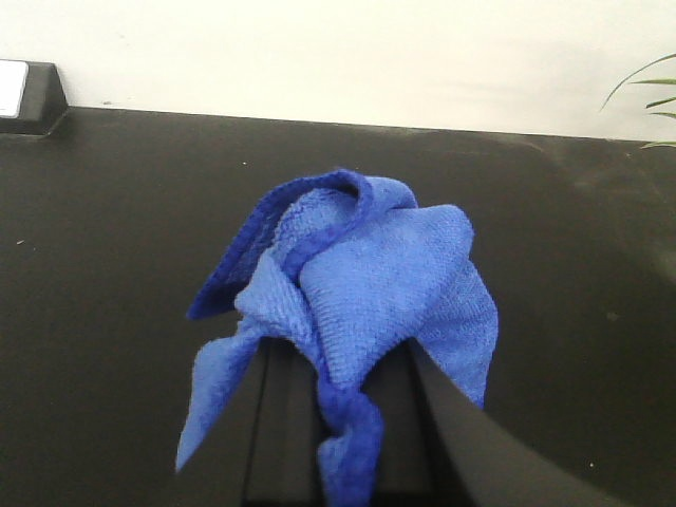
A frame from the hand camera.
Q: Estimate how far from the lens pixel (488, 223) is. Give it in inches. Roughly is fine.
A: 27
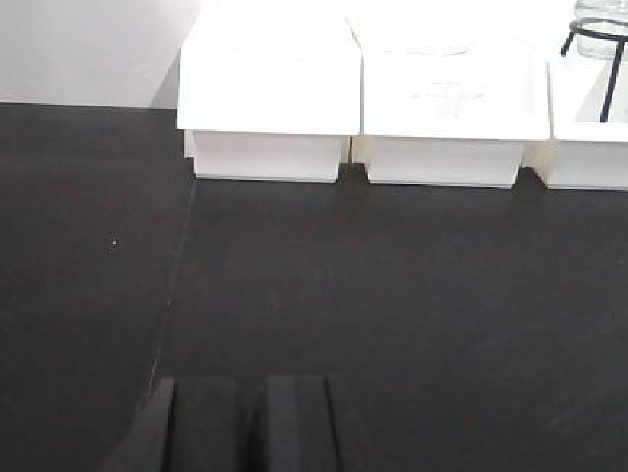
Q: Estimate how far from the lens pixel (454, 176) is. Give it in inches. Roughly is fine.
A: 26
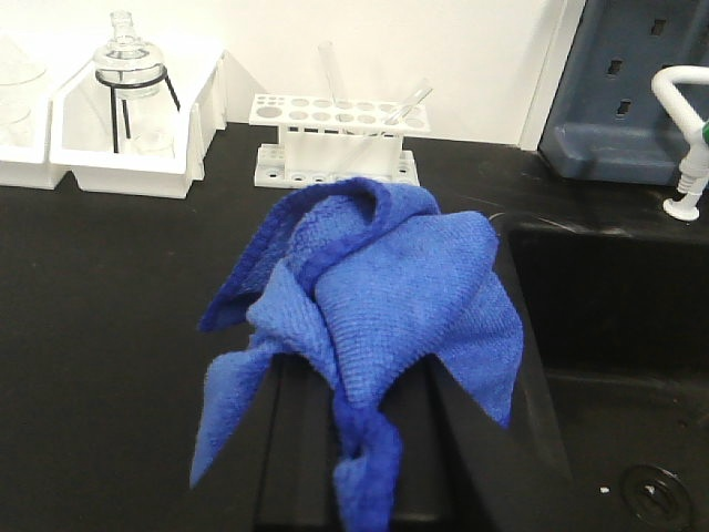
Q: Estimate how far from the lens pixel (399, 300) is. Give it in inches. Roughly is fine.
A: 4
